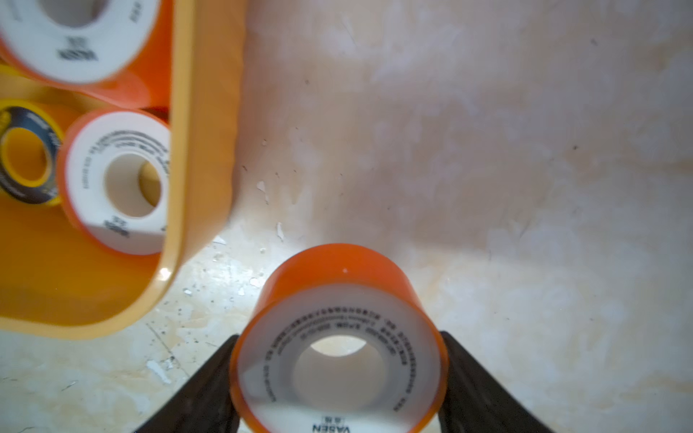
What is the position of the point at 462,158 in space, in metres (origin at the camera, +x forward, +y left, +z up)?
(0.139, -0.070, 0.028)

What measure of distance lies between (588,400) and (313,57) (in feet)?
0.879

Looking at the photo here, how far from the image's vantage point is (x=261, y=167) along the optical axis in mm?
144

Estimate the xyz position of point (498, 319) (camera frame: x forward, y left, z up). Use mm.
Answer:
(155, -102, -65)

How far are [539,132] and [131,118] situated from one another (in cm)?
21.5

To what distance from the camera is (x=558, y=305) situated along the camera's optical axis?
15.2 cm

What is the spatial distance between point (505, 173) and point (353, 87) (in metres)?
0.098

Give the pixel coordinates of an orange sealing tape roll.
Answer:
(338, 277)

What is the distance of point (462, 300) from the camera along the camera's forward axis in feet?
0.506

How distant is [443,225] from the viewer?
14.6 centimetres

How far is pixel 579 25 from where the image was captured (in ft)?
0.415

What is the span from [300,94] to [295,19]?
3.5 cm

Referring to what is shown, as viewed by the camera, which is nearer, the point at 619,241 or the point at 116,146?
the point at 116,146

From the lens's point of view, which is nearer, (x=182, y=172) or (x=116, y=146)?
(x=182, y=172)

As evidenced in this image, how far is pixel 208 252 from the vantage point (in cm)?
15.5

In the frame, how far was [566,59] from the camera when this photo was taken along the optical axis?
0.129 metres

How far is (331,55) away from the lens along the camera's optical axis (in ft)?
0.433

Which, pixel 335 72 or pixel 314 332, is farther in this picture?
pixel 335 72
